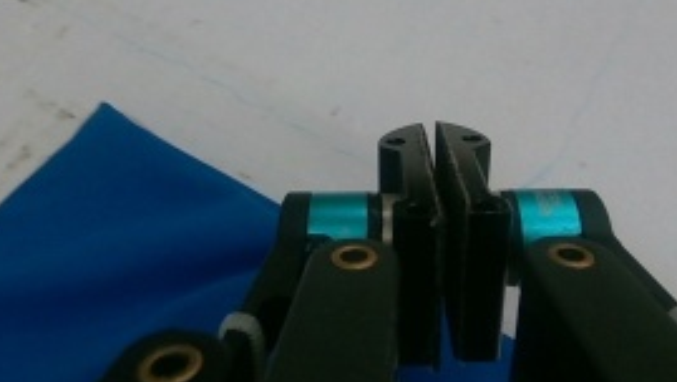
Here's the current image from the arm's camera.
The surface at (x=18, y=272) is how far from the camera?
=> Estimated at 173 millimeters.
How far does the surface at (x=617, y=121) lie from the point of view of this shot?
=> It's about 182 millimeters away.
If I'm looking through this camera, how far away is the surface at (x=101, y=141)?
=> I'd estimate 197 millimeters.
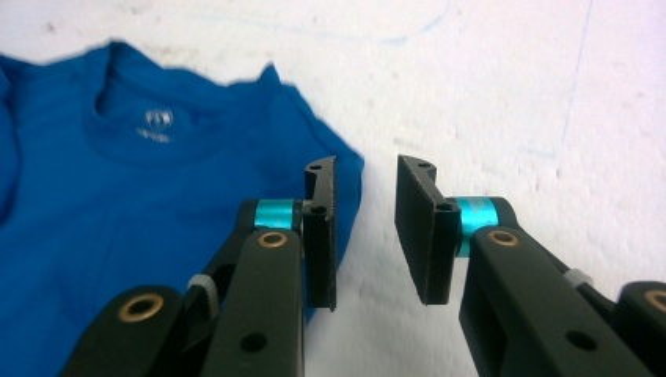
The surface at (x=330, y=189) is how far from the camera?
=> Estimated at 90 millimeters.
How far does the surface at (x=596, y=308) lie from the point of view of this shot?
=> It's about 61 millimeters away.
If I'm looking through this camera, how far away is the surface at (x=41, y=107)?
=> I'd estimate 210 millimeters.
